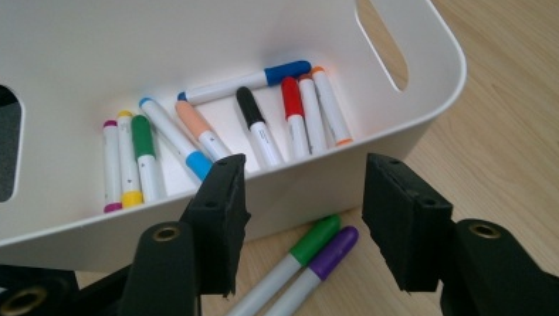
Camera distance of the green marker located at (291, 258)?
Close to 9.1 inches.
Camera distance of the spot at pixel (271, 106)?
Close to 11.8 inches.
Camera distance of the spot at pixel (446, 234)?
Close to 2.8 inches.
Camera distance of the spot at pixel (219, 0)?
Close to 9.7 inches.
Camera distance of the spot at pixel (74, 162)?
Close to 9.8 inches.
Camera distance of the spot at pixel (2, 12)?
Close to 7.7 inches.
